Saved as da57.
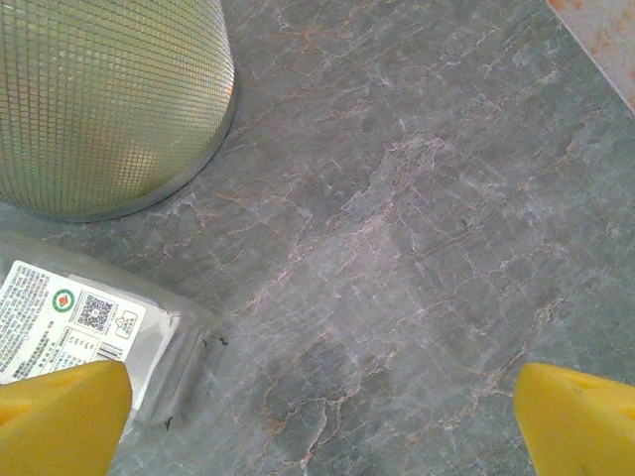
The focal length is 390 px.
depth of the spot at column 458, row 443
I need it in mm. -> 235 millimeters.
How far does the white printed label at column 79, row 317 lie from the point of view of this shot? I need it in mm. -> 209 millimeters.
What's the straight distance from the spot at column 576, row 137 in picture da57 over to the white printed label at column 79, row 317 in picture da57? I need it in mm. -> 363 millimeters.
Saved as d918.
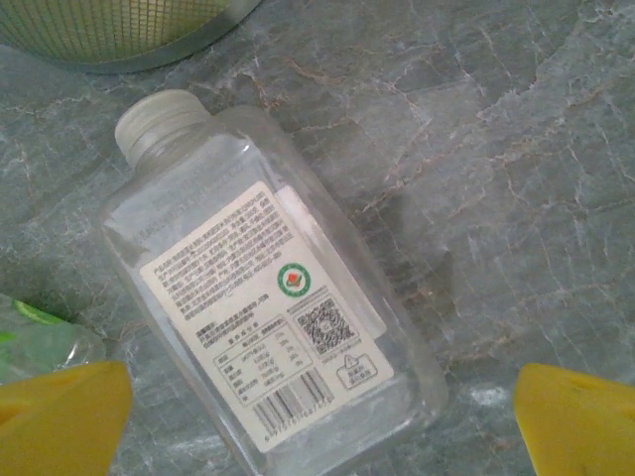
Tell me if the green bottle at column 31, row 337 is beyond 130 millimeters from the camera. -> Yes.
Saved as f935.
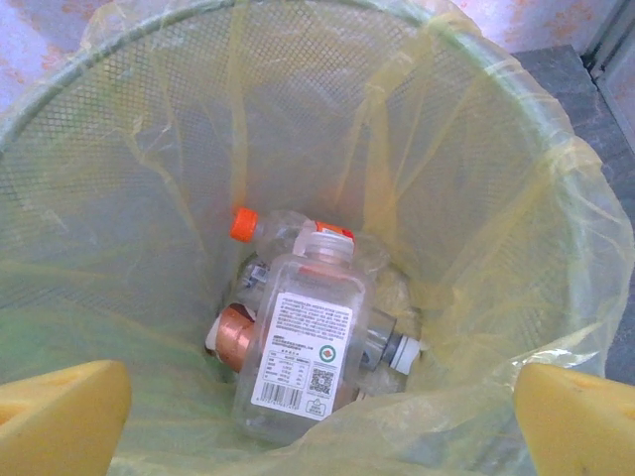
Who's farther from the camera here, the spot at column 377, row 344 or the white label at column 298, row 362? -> The spot at column 377, row 344.
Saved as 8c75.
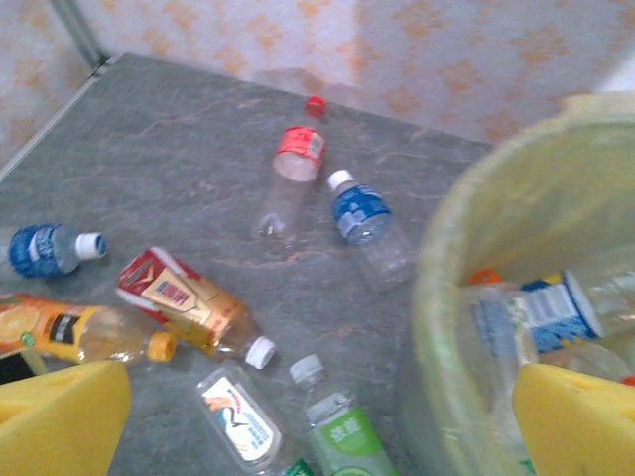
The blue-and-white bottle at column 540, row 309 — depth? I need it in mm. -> 286 millimeters.
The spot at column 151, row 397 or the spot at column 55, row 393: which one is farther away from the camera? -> The spot at column 151, row 397.
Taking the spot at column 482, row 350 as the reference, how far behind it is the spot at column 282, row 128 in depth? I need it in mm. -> 341 millimeters.
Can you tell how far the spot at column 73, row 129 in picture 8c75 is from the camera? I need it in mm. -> 609 millimeters.
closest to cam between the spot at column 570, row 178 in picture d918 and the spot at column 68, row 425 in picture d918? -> The spot at column 68, row 425 in picture d918.
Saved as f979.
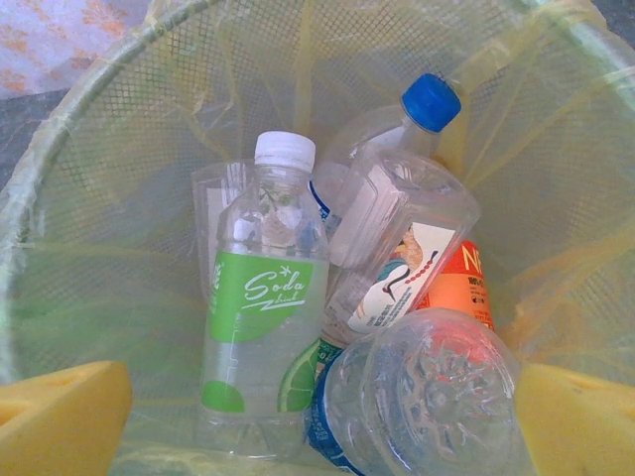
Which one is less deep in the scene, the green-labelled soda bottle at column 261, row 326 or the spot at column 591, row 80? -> The spot at column 591, row 80.
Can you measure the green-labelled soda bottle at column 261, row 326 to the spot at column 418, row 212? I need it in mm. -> 93 millimeters.
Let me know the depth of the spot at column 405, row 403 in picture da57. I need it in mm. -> 243 millimeters.
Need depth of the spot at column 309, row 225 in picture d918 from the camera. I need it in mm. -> 133 millimeters.
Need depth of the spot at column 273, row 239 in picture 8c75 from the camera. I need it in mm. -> 458 millimeters.
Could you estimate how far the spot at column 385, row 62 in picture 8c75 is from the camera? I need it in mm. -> 531 millimeters.
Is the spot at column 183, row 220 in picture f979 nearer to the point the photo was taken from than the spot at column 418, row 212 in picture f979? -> No.
